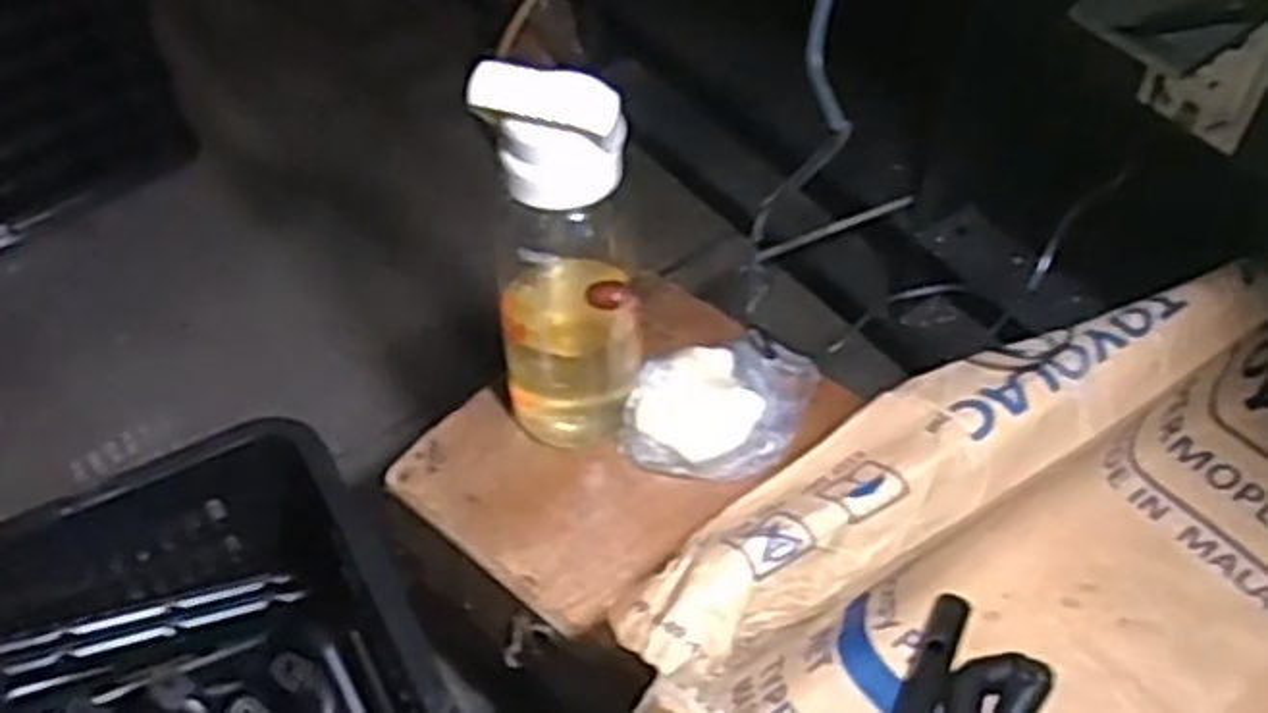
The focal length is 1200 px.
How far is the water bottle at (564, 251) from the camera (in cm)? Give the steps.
Endpoints: (537, 67), (592, 444)
Real size ≈ 23.7 cm
Size in pixels = √((592 - 537)² + (444 - 67)²) = 381 px
Depth = focal length · real size / size in pixels = 1200 · 23.7 / 381 = 74.6 cm
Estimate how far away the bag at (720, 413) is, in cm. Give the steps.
Endpoints: (625, 401), (809, 401)
Real size ≈ 12.6 cm
Size in pixels = 809 - 625 = 184 px
Depth = focal length · real size / size in pixels = 1200 · 12.6 / 184 = 82.2 cm
